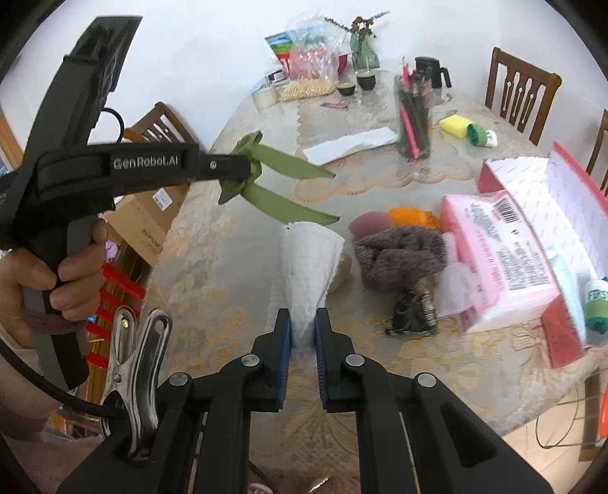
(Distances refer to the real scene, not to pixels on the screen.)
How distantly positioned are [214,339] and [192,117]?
53.62 inches

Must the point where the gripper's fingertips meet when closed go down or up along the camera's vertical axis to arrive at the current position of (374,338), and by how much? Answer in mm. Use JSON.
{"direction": "down", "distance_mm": 41}

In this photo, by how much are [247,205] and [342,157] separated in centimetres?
18.0

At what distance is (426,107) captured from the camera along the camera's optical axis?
262 mm

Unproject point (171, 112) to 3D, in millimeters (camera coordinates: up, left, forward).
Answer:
(820, 764, 1000)

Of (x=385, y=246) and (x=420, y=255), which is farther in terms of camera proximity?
(x=385, y=246)

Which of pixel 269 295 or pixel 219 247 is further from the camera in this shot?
pixel 219 247

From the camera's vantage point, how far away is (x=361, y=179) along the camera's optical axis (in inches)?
13.17

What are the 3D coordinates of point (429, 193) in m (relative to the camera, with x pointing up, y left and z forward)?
(0.087, -0.175, 0.286)

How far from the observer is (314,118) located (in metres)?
0.518

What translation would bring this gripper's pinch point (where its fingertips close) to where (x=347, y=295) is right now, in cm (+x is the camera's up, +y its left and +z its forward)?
(-0.5, -4.3, 10.8)

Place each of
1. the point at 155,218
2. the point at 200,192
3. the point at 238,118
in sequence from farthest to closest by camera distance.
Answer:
the point at 155,218
the point at 238,118
the point at 200,192

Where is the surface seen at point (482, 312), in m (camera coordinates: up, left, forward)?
(-0.046, -0.145, 0.145)

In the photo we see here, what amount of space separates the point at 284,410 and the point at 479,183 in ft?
1.243

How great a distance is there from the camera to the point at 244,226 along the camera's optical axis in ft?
1.119

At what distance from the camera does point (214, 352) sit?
23.5 centimetres

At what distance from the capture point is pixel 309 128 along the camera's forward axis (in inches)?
19.19

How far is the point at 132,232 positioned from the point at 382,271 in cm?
127.9

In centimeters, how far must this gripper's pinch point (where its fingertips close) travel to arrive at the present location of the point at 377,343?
10.7

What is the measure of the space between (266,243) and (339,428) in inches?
9.31

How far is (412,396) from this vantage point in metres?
0.061

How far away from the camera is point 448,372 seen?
0.532ft

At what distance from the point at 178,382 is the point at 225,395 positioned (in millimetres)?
19

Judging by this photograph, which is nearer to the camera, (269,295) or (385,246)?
(385,246)

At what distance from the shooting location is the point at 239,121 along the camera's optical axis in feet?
2.199

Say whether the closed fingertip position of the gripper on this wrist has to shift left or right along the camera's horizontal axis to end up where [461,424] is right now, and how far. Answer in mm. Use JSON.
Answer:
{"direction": "right", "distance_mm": 46}

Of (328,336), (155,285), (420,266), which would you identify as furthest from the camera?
(155,285)
